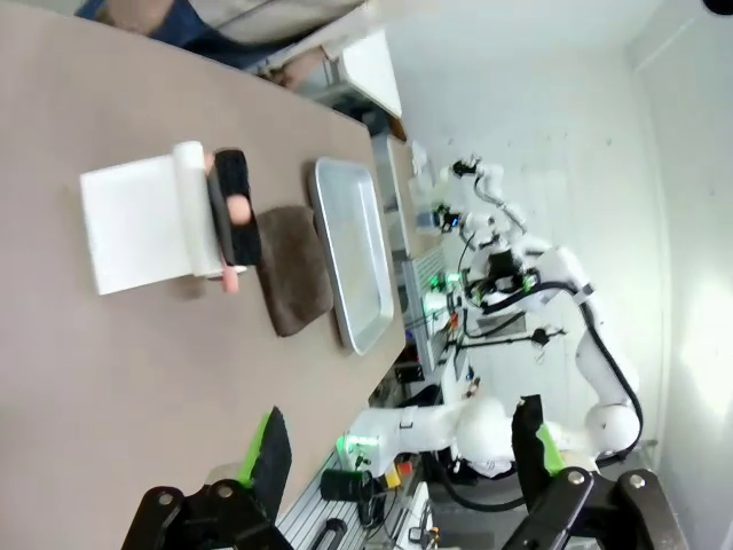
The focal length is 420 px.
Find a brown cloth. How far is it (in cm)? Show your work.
Pixel: (291, 268)
Edge pixels: (276, 208), (308, 323)
Apparent span = √((308 − 276)² + (323 − 208)²) = 119 px
True span ≈ 17.1 cm
Depth = focal length × true span ÷ apparent span = 420 × 17.1 ÷ 119 = 60.4 cm
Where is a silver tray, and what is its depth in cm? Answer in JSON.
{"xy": [341, 186], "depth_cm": 84.5}
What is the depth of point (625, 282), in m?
3.190
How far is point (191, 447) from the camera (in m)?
0.370
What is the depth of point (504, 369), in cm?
355.9
